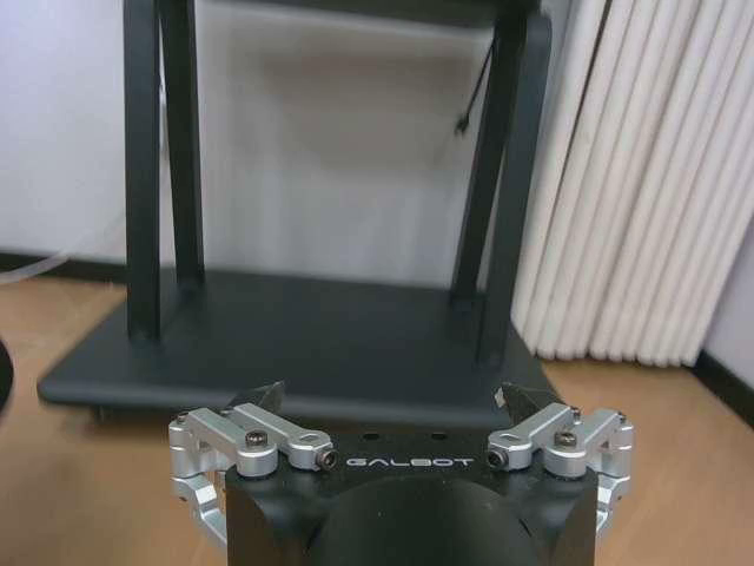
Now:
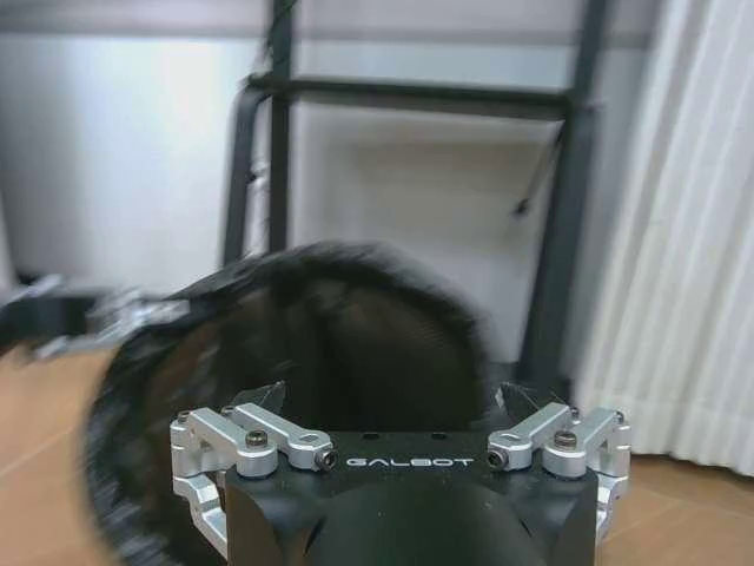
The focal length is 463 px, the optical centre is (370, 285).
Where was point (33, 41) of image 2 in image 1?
out of view
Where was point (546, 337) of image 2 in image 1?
[502, 252]
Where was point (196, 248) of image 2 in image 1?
[66, 185]
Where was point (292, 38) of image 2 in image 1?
out of view
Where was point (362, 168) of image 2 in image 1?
[276, 82]
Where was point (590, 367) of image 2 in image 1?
[526, 281]
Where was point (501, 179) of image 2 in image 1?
[429, 96]
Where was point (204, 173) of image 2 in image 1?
[67, 88]
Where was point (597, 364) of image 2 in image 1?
[532, 278]
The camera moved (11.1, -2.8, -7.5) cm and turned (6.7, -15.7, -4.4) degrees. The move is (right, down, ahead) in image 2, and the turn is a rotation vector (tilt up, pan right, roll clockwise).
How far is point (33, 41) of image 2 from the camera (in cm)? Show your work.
Same point in image 1: out of view, so can't triangulate
Estimated depth ≈ 113.4 cm
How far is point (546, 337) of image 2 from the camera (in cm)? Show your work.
Same point in image 1: (502, 252)
Lens distortion: small
Corrected for the turn = (502, 252) rotated by (-6.7, 15.7, 4.4) degrees = (655, 323)
Shift in x = 655 - 546 = 109 px
Pixels from centre = 655 - 370 = 285 px
Depth = (focal length × move right - pixels from centre × move ahead) / shift = (463 × 11.1 - 285 × (-7.5)) / 109 = (5139.3 - (-2137.5)) / 109 = 7276.8 / 109 = 66.8 cm
